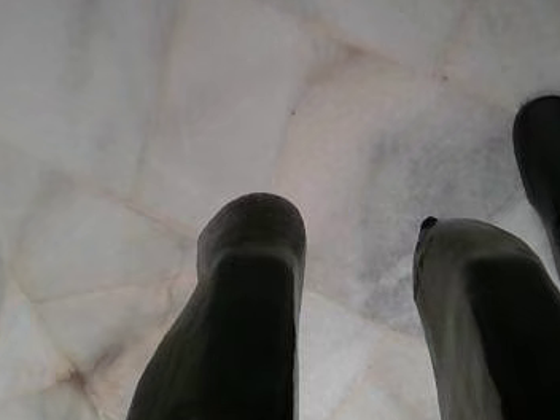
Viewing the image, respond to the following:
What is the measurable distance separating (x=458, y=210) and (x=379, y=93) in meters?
0.142

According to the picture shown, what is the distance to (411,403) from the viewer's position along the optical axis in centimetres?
69.2

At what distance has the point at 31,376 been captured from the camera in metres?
0.811

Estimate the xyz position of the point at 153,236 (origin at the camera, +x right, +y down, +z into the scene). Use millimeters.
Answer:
(-141, 28, 735)

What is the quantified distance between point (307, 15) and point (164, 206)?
10.21 inches

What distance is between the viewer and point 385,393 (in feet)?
2.286

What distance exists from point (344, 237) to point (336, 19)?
0.735 ft

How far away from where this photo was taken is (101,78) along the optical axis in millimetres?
720

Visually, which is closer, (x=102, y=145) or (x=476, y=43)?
(x=476, y=43)

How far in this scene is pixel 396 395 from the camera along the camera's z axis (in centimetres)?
69.4

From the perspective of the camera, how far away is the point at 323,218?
2.237 feet

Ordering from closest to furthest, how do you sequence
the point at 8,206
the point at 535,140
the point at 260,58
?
1. the point at 535,140
2. the point at 260,58
3. the point at 8,206

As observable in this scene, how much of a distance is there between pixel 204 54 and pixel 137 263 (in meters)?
0.246

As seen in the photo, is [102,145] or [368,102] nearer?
[368,102]

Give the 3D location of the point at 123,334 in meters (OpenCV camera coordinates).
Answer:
(-0.180, 0.143, 0.766)

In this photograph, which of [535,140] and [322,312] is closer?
[535,140]

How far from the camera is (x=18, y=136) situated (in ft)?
2.491

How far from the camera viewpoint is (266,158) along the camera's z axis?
0.687m

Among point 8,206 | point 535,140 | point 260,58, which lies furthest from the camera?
point 8,206

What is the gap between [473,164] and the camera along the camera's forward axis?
25.05 inches

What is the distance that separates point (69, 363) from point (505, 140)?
55.7cm

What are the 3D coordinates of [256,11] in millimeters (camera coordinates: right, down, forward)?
(-24, -206, 664)

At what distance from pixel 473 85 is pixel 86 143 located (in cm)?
42.5
